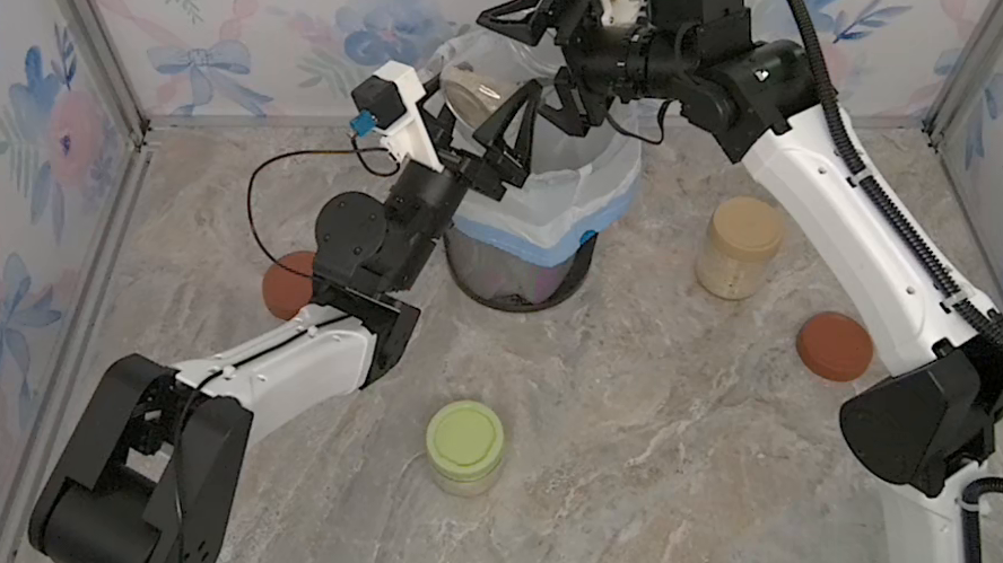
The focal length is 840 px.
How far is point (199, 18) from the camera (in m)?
1.136
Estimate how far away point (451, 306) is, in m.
1.041
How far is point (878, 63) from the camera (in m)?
1.194
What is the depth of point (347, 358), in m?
0.626
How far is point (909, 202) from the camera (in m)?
1.142
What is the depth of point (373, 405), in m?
0.960
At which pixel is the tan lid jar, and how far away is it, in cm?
(738, 248), 96.0 cm
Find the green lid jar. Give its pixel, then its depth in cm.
(465, 442), 85.8 cm
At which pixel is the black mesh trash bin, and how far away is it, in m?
(498, 279), 0.980 m
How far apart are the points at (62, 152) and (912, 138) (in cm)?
117.9
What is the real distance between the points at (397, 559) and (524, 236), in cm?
35.1
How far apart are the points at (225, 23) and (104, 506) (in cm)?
79.2
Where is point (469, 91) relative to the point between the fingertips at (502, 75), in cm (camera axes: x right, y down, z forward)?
-2.8, 2.0, -3.4
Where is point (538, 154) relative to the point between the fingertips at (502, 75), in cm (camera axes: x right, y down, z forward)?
3.0, 7.1, -2.6
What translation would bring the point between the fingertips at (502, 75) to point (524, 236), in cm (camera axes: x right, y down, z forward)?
2.4, 14.4, 10.6
